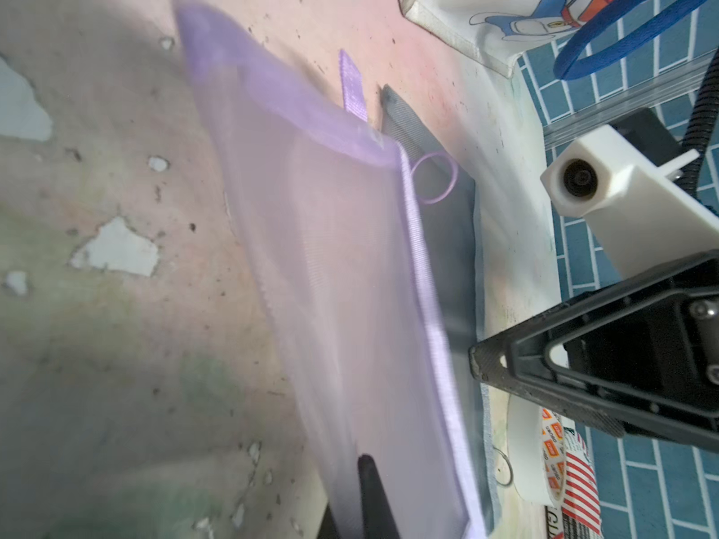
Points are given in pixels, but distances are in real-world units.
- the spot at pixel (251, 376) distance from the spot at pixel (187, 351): 2.0 cm
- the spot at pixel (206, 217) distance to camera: 9.0 cm
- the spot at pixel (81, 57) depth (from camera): 7.6 cm
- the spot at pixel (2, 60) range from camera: 6.6 cm
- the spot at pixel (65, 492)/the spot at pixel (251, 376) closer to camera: The spot at pixel (65, 492)
